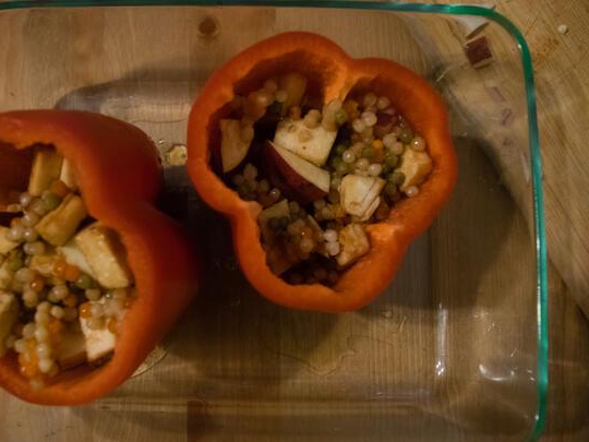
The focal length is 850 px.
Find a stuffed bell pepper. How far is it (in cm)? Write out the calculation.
Position in the image: (53, 252)
Edge pixels: (12, 112), (95, 396)
Size in the image = sqrt((95 - 12)^2 + (396 - 112)^2) = 296 px
Real size: about 9.4 cm
Distance = focal length * real size / size in the image = 850 * 9.4 / 296 = 27.0 cm
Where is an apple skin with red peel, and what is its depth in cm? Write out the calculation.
Position in the image: (296, 175)
Edge pixels: (264, 150), (325, 195)
Size in the image = sqrt((325 - 264)^2 + (195 - 150)^2) = 76 px
Real size: about 2.6 cm
Distance = focal length * real size / size in the image = 850 * 2.6 / 76 = 29.1 cm
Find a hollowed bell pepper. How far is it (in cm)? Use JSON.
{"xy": [106, 200], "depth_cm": 26.3}
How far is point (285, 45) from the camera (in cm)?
28.2
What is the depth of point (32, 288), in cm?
26.4
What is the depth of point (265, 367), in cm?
33.8
